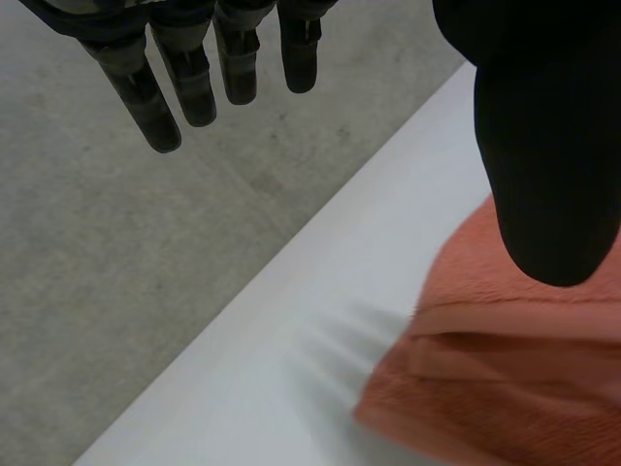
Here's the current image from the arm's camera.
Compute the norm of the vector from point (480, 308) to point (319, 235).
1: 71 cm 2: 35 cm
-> 2
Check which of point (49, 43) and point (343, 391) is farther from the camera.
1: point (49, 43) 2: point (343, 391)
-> 1
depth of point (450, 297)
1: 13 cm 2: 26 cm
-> 2
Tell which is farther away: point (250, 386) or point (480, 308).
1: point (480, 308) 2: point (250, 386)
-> 2
